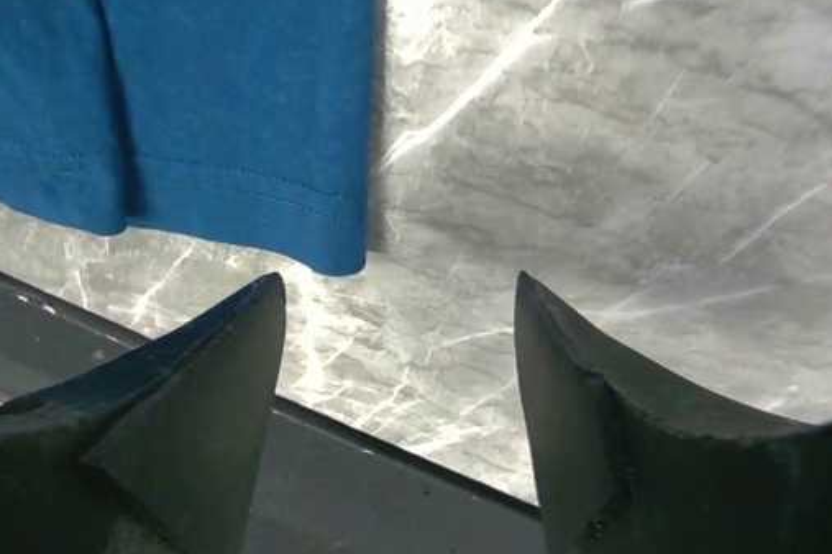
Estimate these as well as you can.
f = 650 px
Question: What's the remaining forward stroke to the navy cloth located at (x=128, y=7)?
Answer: Roughly 65 mm

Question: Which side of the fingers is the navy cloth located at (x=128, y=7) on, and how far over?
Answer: Left by 71 mm

